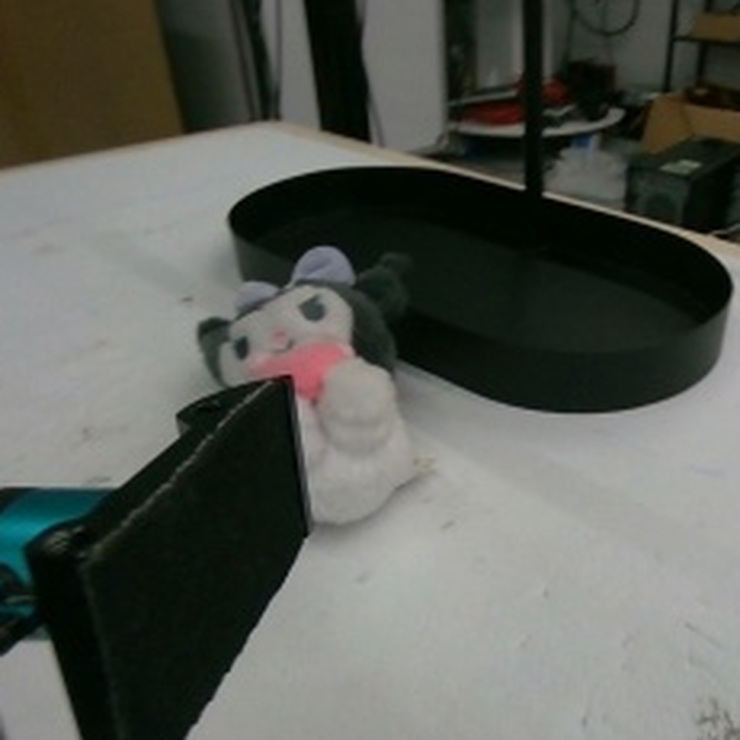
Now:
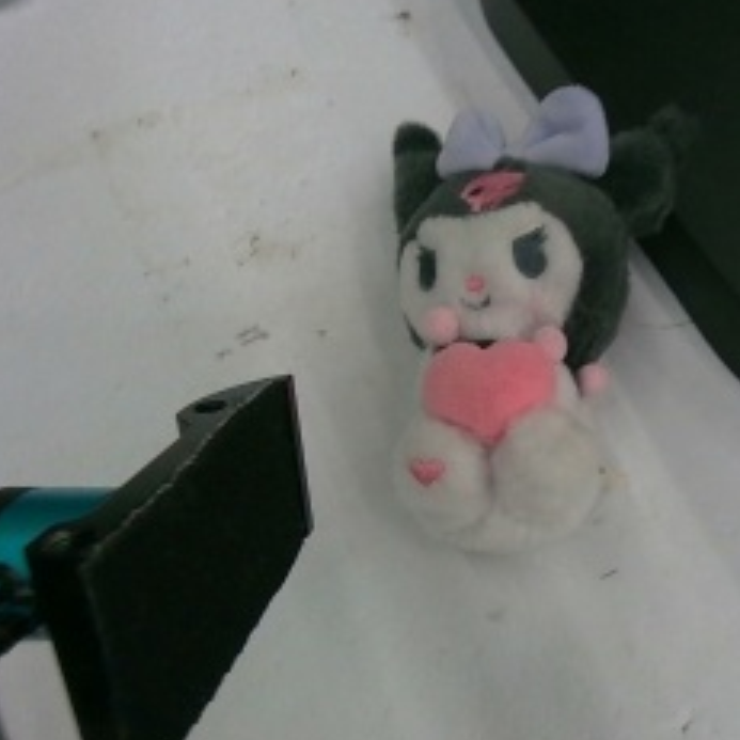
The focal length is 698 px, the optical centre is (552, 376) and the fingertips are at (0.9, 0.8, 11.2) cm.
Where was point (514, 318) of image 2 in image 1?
[311, 342]
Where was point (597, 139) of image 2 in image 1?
[343, 266]
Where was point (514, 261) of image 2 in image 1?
[302, 315]
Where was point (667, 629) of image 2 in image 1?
[506, 541]
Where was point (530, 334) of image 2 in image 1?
[326, 345]
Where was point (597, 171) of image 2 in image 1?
[348, 282]
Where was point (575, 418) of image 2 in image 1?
[369, 370]
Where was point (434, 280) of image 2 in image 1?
[248, 350]
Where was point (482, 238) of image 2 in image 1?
[276, 311]
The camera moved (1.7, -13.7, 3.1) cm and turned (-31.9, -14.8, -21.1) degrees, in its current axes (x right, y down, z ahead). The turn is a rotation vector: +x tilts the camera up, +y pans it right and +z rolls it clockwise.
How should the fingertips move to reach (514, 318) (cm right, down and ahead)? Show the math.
Same point in image 1: (311, 342)
Lens distortion: small
Corrected for the turn = (311, 342) rotated by (31.9, 14.8, 21.1) degrees = (582, -159)
Shift in y = -159 - 318 = -477 px
Pixels from centre = -159 - 376 = -535 px
Depth = (focal length * move down - pixels from centre * move ahead) / shift = (698 * (-13.7) - (-535) * 3.1) / (-477) = (-9562.6 - (-1658.5)) / (-477) = -7904.1 / (-477) = 16.6 cm
Right of the camera = (x - centre x) * depth / focal length = (514 - 552) * 16.6 / 698 = -0.9 cm
Down from the camera = (y - centre y) * depth / focal length = (318 - 376) * 16.6 / 698 = -1.4 cm
Offset = (right, down, depth) - fingertips = (-0.9, -1.4, 16.6) - (0.9, 0.8, 11.2) = (-1.8, -2.2, 5.4) cm
Between the fingers? no
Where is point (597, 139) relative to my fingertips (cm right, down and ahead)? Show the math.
Same point in image 1: (343, 266)
Lens distortion: small
Corrected for the turn = (343, 266) rotated by (31.9, 14.8, 21.1) degrees = (649, -265)
Shift in y = -265 - 139 = -404 px
Pixels from centre = -265 - 376 = -641 px
Depth = (focal length * move down - pixels from centre * move ahead) / shift = (698 * (-13.7) - (-641) * 3.1) / (-404) = (-9562.6 - (-1987.1)) / (-404) = -7575.5 / (-404) = 18.8 cm
Right of the camera = (x - centre x) * depth / focal length = (597 - 552) * 18.8 / 698 = 1.2 cm
Down from the camera = (y - centre y) * depth / focal length = (139 - 376) * 18.8 / 698 = -6.4 cm
Offset = (right, down, depth) - fingertips = (1.2, -6.4, 18.8) - (0.9, 0.8, 11.2) = (0.3, -7.2, 7.6) cm
Between the fingers? no
